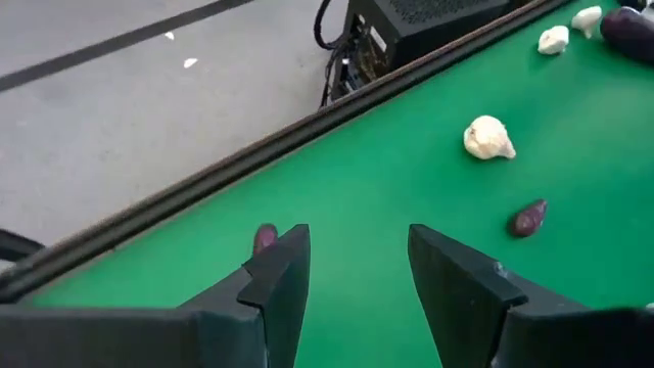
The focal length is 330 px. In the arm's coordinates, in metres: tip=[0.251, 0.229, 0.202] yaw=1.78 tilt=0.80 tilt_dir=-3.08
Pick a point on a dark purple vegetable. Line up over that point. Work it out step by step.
Dark purple vegetable: at (525, 223)
Going straight down, the gripper lands at: (308, 307)
Offset right in the picture: about 0.213 m
Offset up in the picture: about 0.078 m
Picture right, in the arm's axes = (cos(yaw), sin(yaw)) = (cos(1.78), sin(1.78)) = (-0.208, 0.978)
Picture up, in the arm's axes = (-sin(yaw), cos(yaw)) = (-0.978, -0.208)
Move = offset right * picture right + offset up * picture up = 0.213 * (-0.208, 0.978) + 0.078 * (-0.978, -0.208) = (-0.121, 0.192) m
Goal = tip + move = (0.251, 0.229) + (-0.121, 0.192) = (0.130, 0.421) m
Length of the move = sqrt((-0.121)^2 + 0.192^2) = 0.227 m
Lined up already (within 0.02 m)? 0.227 >= 0.02, so no
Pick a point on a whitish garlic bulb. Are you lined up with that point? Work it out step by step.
Whitish garlic bulb: at (486, 142)
Going straight down, the gripper lands at: (308, 307)
Offset right in the picture: about 0.180 m
Offset up in the picture: about 0.161 m
Picture right, in the arm's axes = (cos(yaw), sin(yaw)) = (cos(1.78), sin(1.78)) = (-0.208, 0.978)
Picture up, in the arm's axes = (-sin(yaw), cos(yaw)) = (-0.978, -0.208)
Move = offset right * picture right + offset up * picture up = 0.180 * (-0.208, 0.978) + 0.161 * (-0.978, -0.208) = (-0.195, 0.143) m
Goal = tip + move = (0.251, 0.229) + (-0.195, 0.143) = (0.056, 0.372) m
Length of the move = sqrt((-0.195)^2 + 0.143^2) = 0.242 m
Lined up (within 0.02 m)? 0.242 >= 0.02, so no
